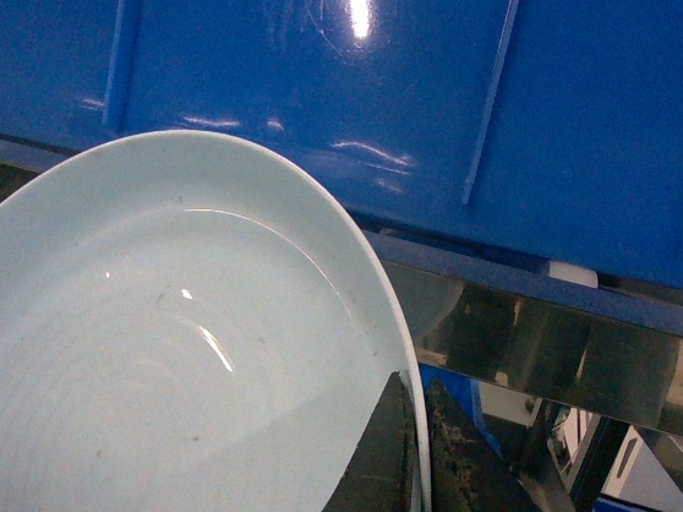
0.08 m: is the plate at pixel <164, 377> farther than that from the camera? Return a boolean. True
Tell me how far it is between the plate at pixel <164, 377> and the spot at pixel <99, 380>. 0.023 m.
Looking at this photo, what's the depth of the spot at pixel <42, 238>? 0.156 m.
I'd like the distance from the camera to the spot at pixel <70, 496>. 0.129 m.
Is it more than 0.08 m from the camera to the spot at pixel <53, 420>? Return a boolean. True
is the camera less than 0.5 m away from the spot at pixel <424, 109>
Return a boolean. True
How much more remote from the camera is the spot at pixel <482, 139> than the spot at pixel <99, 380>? 0.051 m.
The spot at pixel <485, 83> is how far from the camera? 0.193 m.
